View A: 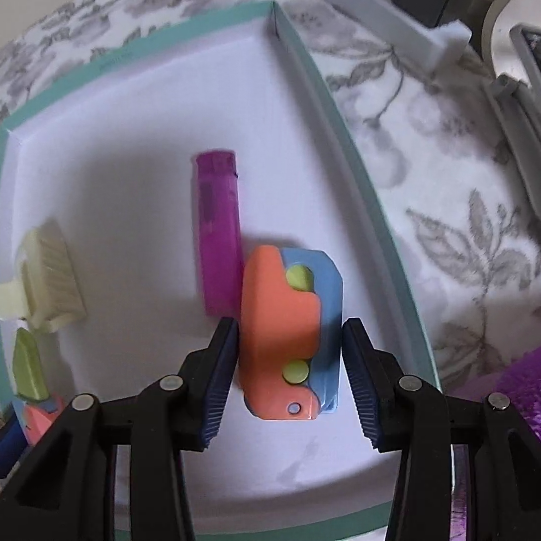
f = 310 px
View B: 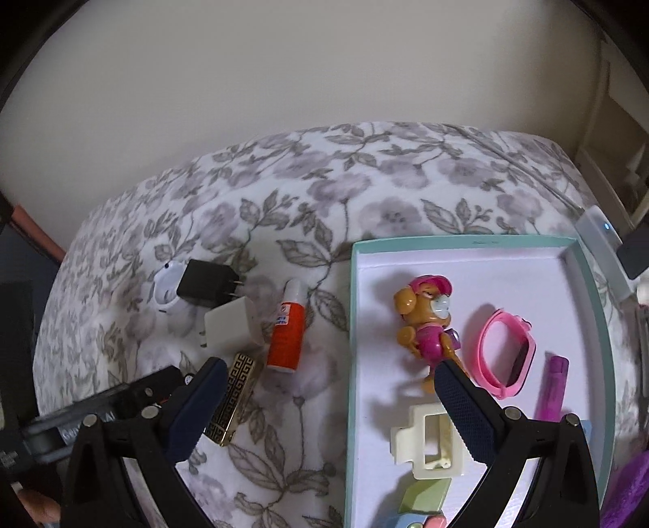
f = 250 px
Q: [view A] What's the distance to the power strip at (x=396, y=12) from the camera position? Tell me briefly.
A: Somewhere near 15.2 cm.
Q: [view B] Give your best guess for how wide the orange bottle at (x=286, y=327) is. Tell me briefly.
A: The orange bottle at (x=286, y=327): about 2.4 cm.
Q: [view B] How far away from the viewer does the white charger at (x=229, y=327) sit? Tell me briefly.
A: Close to 18.6 cm.
